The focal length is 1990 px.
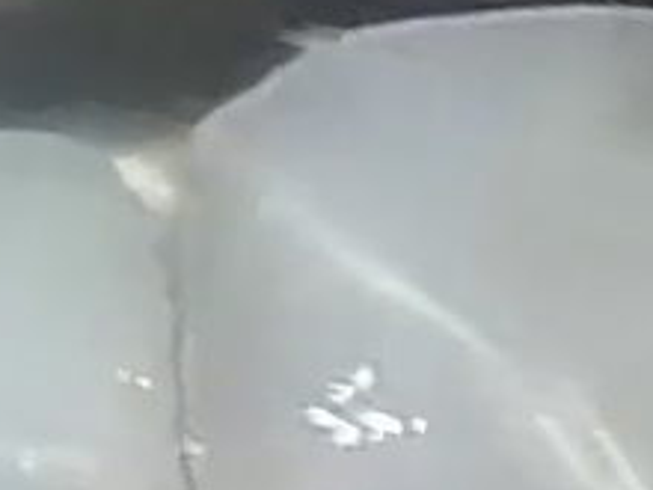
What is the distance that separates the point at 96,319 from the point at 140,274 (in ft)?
0.067

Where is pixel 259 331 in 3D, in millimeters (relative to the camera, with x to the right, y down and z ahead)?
(-21, 28, 635)

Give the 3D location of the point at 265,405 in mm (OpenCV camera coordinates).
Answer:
(-19, 51, 631)

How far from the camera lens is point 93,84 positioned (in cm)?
68.8

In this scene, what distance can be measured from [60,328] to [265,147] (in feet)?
0.289

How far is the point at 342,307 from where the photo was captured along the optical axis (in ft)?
2.092

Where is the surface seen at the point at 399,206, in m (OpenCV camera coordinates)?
(0.023, -0.012, 0.640)

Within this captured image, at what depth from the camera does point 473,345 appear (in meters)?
0.637

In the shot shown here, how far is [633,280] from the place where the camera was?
0.635m

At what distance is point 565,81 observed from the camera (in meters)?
0.636

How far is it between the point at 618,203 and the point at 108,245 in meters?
0.164

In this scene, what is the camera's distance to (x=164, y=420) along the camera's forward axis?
627 mm

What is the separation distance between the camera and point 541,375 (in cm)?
63.4

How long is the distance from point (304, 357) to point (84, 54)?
0.443ft

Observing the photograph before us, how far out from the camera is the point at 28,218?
2.124 feet

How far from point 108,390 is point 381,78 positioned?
0.434ft

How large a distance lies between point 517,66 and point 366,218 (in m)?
0.068

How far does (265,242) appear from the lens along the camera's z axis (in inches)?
25.09
